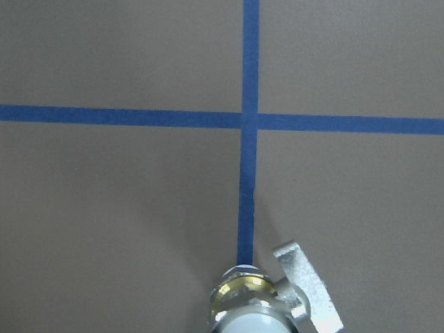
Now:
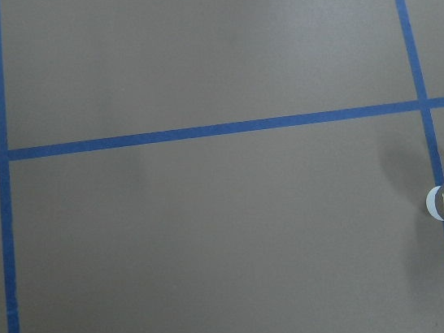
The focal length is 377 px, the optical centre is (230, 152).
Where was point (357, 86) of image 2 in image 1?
[150, 75]
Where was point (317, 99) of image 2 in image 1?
[82, 86]
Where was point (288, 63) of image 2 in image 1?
[47, 22]
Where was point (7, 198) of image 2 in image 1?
out of view
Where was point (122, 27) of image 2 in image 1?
out of view
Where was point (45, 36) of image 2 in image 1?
out of view
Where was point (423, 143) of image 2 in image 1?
[235, 181]
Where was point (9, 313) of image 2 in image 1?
out of view
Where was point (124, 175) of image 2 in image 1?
out of view
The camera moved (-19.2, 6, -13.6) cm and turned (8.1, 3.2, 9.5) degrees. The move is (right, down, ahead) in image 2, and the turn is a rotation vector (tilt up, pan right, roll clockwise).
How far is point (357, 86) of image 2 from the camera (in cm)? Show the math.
In image 1: (150, 75)
Lens distortion: small
With the camera's turn undone = (150, 75) rotated by (-8.1, -3.2, -9.5) degrees = (122, 144)
Disparity in x = 122 - 357 = -235 px
Pixels from centre = 122 - 230 = -108 px
Depth = (focal length * move right - pixels from centre * move ahead) / disparity = (377 * (-19.2) - (-108) * (-13.6)) / (-235) = (-7238.4 - 1468.8) / (-235) = -8707.2 / (-235) = 37.1 cm
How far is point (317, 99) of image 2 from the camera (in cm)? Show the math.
In image 1: (82, 86)
Lens distortion: small
With the camera's turn undone = (82, 86) rotated by (-8.1, -3.2, -9.5) degrees = (54, 166)
Disparity in x = 54 - 317 = -263 px
Pixels from centre = 54 - 230 = -176 px
Depth = (focal length * move right - pixels from centre * move ahead) / disparity = (377 * (-19.2) - (-176) * (-13.6)) / (-263) = (-7238.4 - 2393.6) / (-263) = -9632 / (-263) = 36.6 cm
